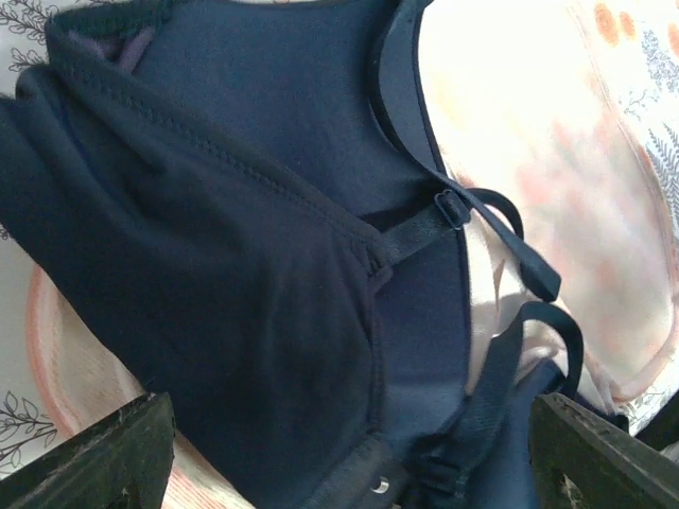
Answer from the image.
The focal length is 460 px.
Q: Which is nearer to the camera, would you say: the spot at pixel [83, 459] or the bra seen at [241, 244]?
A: the spot at pixel [83, 459]
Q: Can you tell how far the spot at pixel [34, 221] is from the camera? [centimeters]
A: 11.8 cm
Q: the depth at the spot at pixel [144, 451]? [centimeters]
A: 8.3 cm
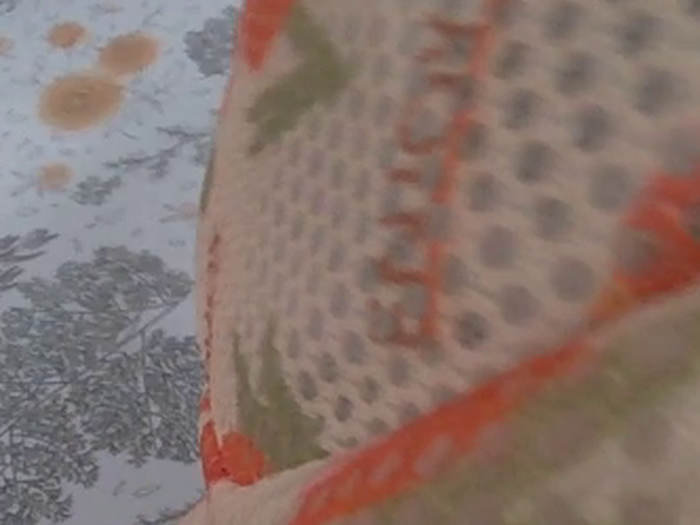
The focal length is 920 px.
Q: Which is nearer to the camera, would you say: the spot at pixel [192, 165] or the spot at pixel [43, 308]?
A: the spot at pixel [43, 308]
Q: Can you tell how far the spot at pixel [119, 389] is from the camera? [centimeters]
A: 32.9 cm
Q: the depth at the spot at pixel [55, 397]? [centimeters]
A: 32.5 cm
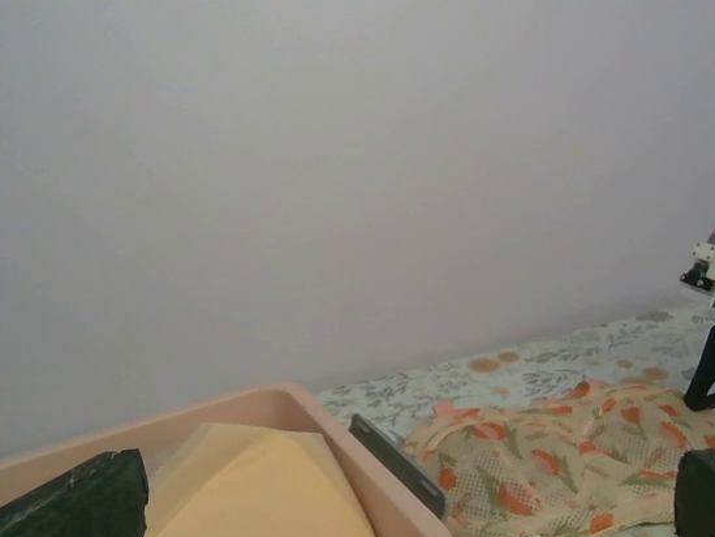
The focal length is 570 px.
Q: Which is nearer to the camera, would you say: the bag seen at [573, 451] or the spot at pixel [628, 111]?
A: the bag seen at [573, 451]
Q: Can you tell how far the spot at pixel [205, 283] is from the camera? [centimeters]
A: 61.0 cm
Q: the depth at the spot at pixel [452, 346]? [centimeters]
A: 73.1 cm
